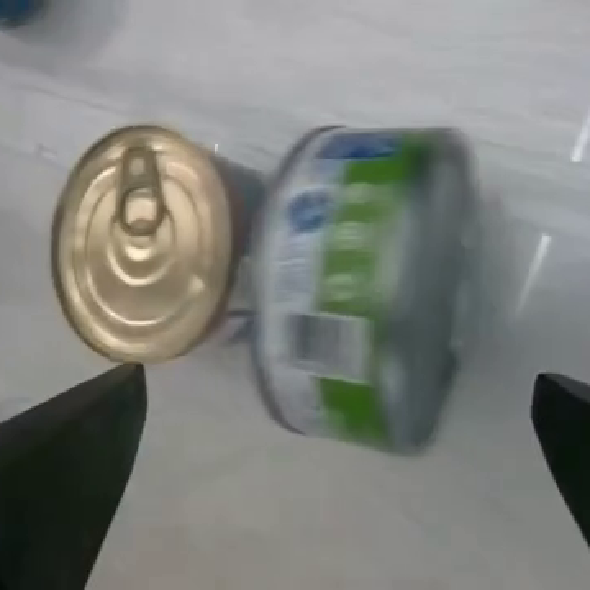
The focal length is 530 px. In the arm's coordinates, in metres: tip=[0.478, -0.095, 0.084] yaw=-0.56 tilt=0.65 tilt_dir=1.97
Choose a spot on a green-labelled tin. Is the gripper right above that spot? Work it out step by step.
Green-labelled tin: pixel (363, 290)
Spot straight below the gripper: (365, 383)
Offset right in the image ~ -0.001 m
Offset up in the image ~ 0.020 m
Image right, in the arm's axes = (cos(yaw), sin(yaw)) = (cos(-0.56), sin(-0.56)) = (0.847, -0.531)
Image up, in the arm's axes = (-sin(yaw), cos(yaw)) = (0.531, 0.847)
Move = offset right * image right + offset up * image up = -0.001 * (0.847, -0.531) + 0.020 * (0.531, 0.847) = (0.010, 0.017) m
Goal = tip + move = (0.478, -0.095) + (0.010, 0.017) = (0.488, -0.078) m
Distance to move = sqrt(0.010**2 + 0.017**2) = 0.01972 m
Lined up (within 0.02 m)? 0.01972 < 0.02, so yes
